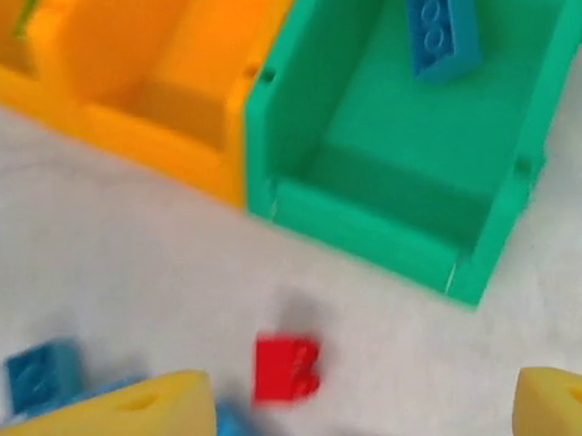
<question>Straight-line distance, point (145, 356) to the blue brick at (441, 12)?</question>
<answer>241 millimetres</answer>
<question>What's the depth to the blue brick at (441, 12)?</question>
<answer>280 millimetres</answer>
<question>Which one is closer to the lens, point (436, 9) or point (145, 356), in this image?</question>
<answer>point (436, 9)</answer>
<question>Checking: how far is point (34, 326) from my camera right now?</question>
<answer>361 millimetres</answer>
<question>What's the distance from my viewpoint to point (581, 119)?</question>
<answer>281 millimetres</answer>
<question>Tell me the distance from the viewpoint to point (106, 421).</question>
<answer>77 millimetres</answer>
<question>I'd like the distance from the camera to point (42, 273).</question>
<answer>366 millimetres</answer>
<question>What's the camera's distance to point (12, 378)?</question>
<answer>334 millimetres</answer>
